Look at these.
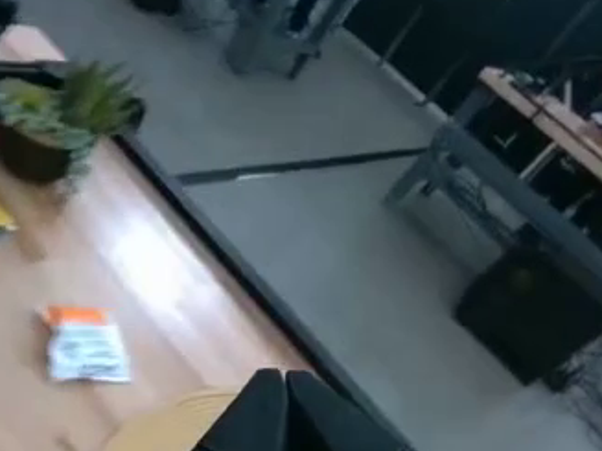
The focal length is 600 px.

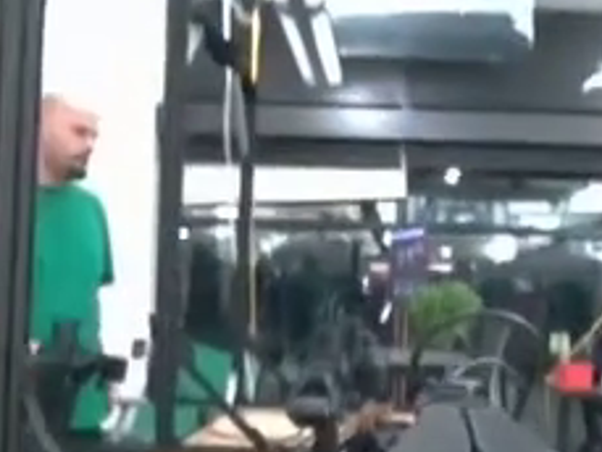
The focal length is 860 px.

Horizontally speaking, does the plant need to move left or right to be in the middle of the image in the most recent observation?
Left
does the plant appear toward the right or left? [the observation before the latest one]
Left
